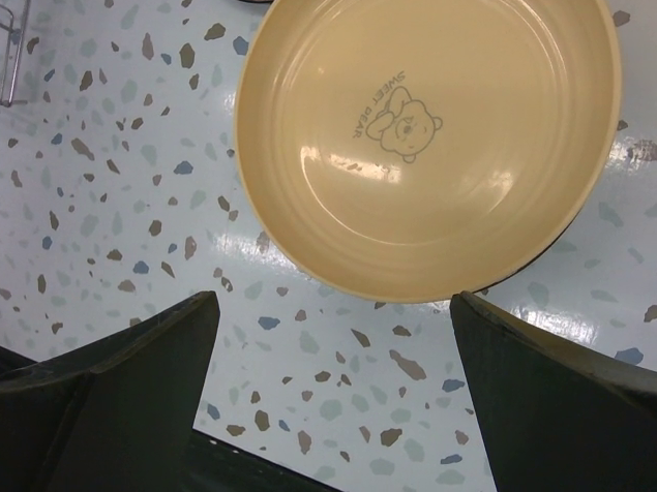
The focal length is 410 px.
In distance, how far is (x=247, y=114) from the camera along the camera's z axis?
0.824 ft

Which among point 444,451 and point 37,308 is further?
point 37,308

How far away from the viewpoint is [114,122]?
1.181ft

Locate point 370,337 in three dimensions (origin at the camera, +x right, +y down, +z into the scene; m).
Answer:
(0.032, 0.068, 0.302)

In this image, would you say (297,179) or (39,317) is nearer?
(297,179)

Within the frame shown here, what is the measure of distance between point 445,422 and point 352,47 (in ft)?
0.852

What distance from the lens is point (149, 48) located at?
1.106 feet

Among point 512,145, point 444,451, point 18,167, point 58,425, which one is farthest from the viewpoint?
point 18,167

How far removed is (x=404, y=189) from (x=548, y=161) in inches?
2.95

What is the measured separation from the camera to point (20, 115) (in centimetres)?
40.0

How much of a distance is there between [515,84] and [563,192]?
0.205 feet

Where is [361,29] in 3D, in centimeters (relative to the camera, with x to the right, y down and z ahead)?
(1.9, -12.6, 23.6)

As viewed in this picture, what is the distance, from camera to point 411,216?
232 millimetres

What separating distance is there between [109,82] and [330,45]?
0.224 meters

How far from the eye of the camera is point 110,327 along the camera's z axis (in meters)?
0.394

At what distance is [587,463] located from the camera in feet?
0.223

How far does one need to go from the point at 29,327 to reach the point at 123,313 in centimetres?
13.8

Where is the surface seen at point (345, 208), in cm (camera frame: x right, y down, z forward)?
(1.0, -2.3, 24.7)

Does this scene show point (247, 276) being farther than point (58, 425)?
Yes

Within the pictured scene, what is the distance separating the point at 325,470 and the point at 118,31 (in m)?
0.406

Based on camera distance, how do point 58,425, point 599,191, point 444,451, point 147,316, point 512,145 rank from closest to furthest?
point 58,425 → point 512,145 → point 599,191 → point 444,451 → point 147,316

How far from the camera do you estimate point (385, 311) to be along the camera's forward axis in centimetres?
29.5

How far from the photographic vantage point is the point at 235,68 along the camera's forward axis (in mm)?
312
